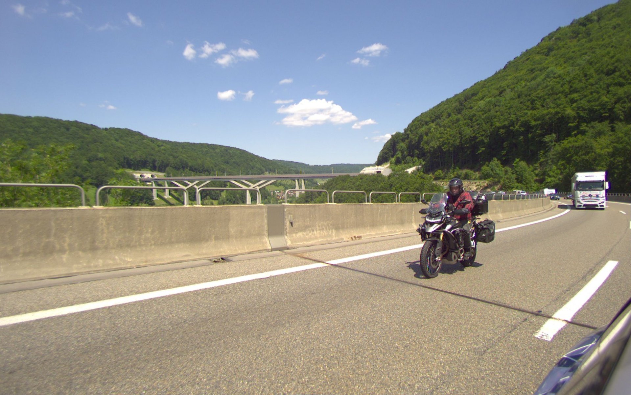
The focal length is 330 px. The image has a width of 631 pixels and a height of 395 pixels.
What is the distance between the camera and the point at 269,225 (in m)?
8.60

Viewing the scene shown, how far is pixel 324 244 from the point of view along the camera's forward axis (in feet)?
30.2

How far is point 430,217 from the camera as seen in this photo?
20.2 feet

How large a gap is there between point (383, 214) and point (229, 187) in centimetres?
603

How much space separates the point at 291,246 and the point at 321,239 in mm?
1117

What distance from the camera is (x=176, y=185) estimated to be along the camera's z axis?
7186 mm

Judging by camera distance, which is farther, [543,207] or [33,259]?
[543,207]

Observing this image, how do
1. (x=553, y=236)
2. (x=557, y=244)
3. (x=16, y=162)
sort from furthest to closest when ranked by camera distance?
1. (x=16, y=162)
2. (x=553, y=236)
3. (x=557, y=244)

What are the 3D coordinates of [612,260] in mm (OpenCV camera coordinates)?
(6813, 1454, 7389)

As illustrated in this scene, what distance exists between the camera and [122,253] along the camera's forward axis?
6.34m

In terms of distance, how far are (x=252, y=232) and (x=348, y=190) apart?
3865 millimetres

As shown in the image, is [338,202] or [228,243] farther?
[338,202]

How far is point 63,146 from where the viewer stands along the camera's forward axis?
1736 cm

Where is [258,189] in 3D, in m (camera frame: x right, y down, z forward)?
(-1.39, -0.11, 8.53)

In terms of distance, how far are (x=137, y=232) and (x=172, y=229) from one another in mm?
688

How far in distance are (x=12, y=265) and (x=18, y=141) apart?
42.5 ft

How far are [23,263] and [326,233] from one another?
6.84 meters

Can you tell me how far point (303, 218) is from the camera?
935 centimetres

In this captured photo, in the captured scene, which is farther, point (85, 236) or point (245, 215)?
point (245, 215)

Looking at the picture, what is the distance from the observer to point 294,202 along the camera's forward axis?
361 inches

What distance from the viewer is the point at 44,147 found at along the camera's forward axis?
643 inches

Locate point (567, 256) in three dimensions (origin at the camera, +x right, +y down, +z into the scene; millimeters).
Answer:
(6162, 1452, 7858)

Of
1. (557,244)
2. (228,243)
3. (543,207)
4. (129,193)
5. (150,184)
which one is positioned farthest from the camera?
(543,207)
